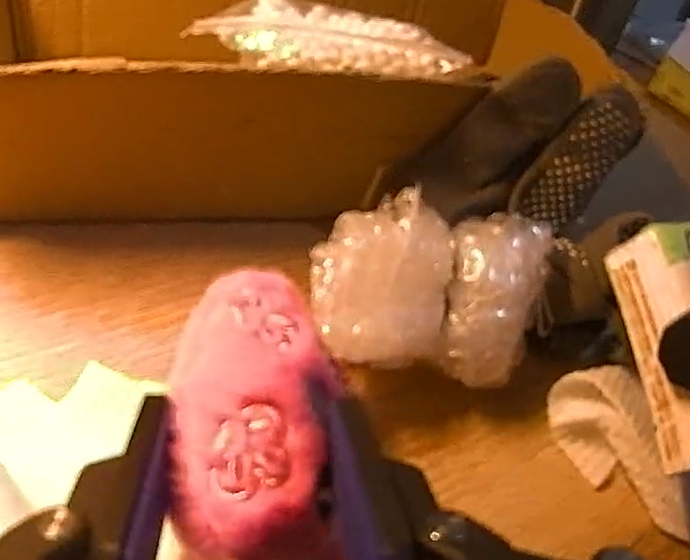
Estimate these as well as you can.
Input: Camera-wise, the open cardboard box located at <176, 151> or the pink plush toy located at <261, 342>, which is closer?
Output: the pink plush toy
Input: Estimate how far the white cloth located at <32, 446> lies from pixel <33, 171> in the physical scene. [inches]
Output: approx. 3.3 in
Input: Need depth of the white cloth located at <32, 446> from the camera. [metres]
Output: approx. 0.126 m
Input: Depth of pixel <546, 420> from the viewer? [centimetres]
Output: approx. 17.8 cm
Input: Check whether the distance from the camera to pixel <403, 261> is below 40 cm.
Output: yes
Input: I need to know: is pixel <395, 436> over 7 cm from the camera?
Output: yes
